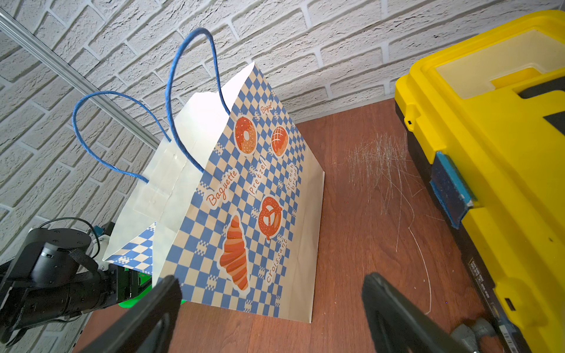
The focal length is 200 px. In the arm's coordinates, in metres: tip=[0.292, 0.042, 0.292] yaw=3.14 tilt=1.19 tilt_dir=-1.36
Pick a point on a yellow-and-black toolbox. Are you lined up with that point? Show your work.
Yellow-and-black toolbox: at (479, 97)
Going straight down, the gripper lands at: (368, 326)
Gap right in the image ≈ 0.183 m
Gap up in the image ≈ 0.168 m
Image right, in the arm's axes = (cos(yaw), sin(yaw)) = (cos(3.14), sin(3.14)) = (-1.000, 0.002)
Image up, in the arm's axes = (-sin(yaw), cos(yaw)) = (-0.002, -1.000)
Move = gap right * image right + gap up * image up = 0.183 * (-1.000, 0.002) + 0.168 * (-0.002, -1.000) = (-0.183, -0.168) m
Goal = tip + move = (0.292, 0.042) + (-0.183, -0.168) = (0.109, -0.126) m
Distance to move = sqrt((-0.183)^2 + (-0.168)^2) = 0.248 m
Lined up (within 0.02 m)? 0.248 >= 0.02, so no
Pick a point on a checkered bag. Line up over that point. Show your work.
Checkered bag: at (242, 256)
Going straight down, the gripper lands at: (368, 326)
Gap right in the image ≈ -0.089 m
Gap up in the image ≈ 0.051 m
Image right, in the arm's axes = (cos(yaw), sin(yaw)) = (cos(3.14), sin(3.14)) = (-1.000, 0.002)
Image up, in the arm's axes = (-sin(yaw), cos(yaw)) = (-0.002, -1.000)
Move = gap right * image right + gap up * image up = -0.089 * (-1.000, 0.002) + 0.051 * (-0.002, -1.000) = (0.089, -0.051) m
Goal = tip + move = (0.292, 0.042) + (0.089, -0.051) = (0.381, -0.009) m
Distance to move = sqrt(0.089^2 + (-0.051)^2) = 0.103 m
Lined up before moving (within 0.02 m)? 0.103 >= 0.02, so no
